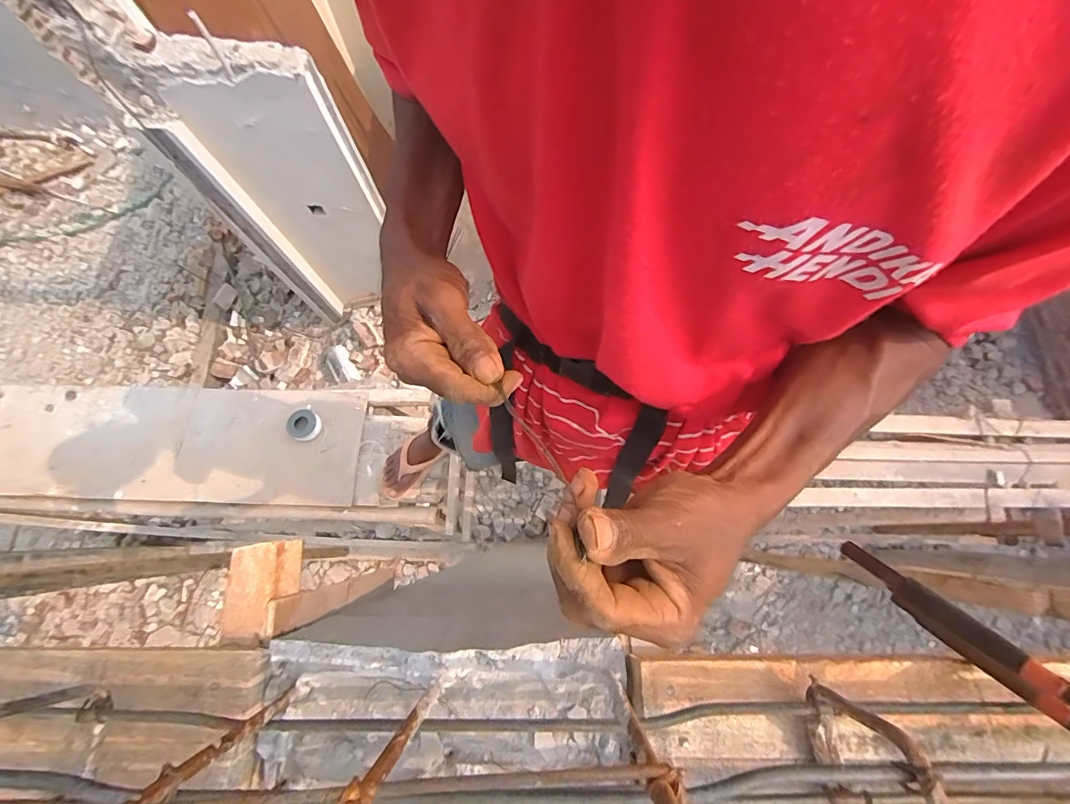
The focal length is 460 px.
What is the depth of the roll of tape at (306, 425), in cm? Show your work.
Opposite edges: (285, 425), (322, 425)
True size ≈ 10.3 cm
Apparent size = 322 − 285 = 37 px
Depth = focal length × true size ÷ apparent size = 460 × 10.3 ÷ 37 = 128.1 cm
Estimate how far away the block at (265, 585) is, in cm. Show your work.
Opposite edges: (265, 542), (253, 645)
True size ≈ 8.9 cm
Apparent size = √((265 − 253)² + (645 − 542)²) = 104 px
Depth = focal length × true size ÷ apparent size = 460 × 8.9 ÷ 104 = 39.4 cm
